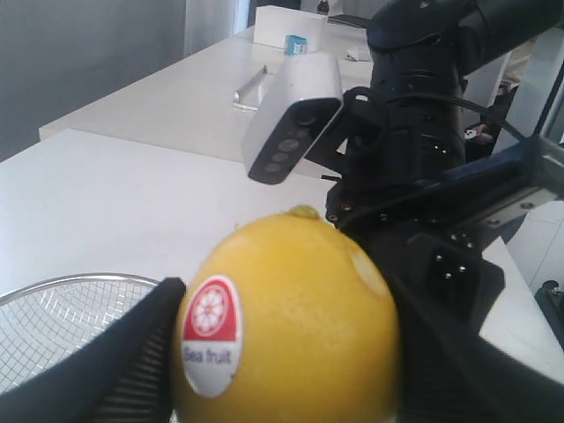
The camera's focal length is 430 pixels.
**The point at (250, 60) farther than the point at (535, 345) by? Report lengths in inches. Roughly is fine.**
46

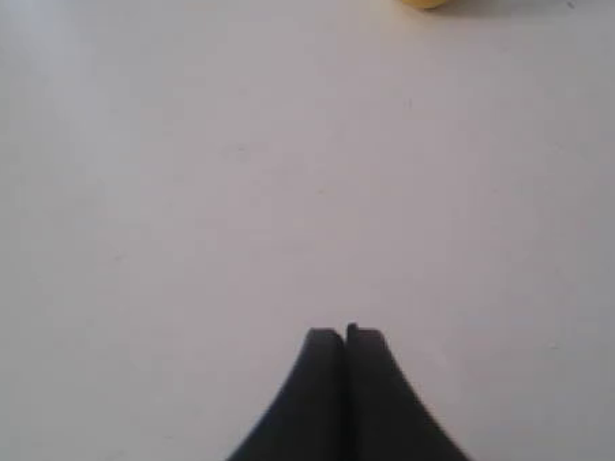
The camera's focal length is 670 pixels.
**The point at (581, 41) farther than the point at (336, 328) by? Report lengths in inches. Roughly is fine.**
4

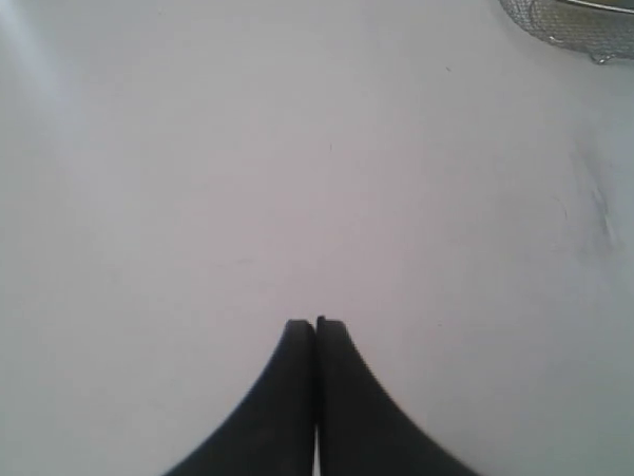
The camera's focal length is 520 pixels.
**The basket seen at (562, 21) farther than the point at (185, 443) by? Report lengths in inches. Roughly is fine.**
5

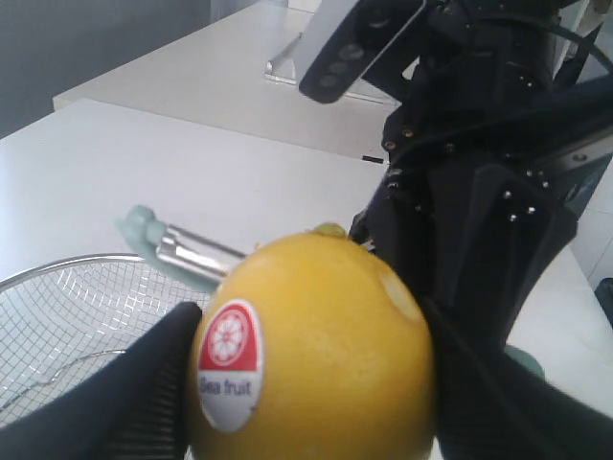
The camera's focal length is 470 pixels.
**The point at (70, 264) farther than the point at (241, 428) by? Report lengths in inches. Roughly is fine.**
11

